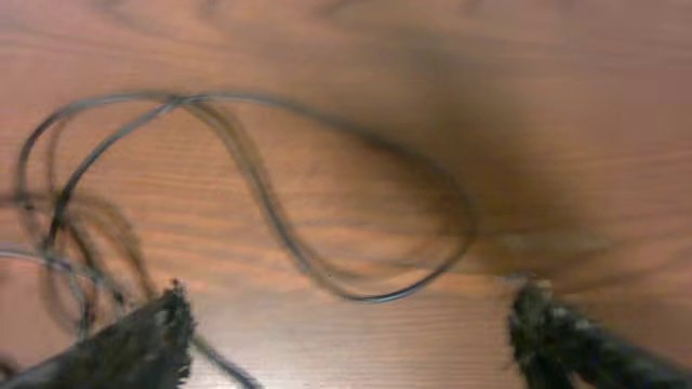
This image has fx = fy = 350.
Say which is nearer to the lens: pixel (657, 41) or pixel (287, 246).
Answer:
pixel (287, 246)
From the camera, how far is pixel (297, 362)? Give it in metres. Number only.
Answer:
0.250
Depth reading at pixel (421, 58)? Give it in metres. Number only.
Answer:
0.304
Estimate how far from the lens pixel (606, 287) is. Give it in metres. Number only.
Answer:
0.265
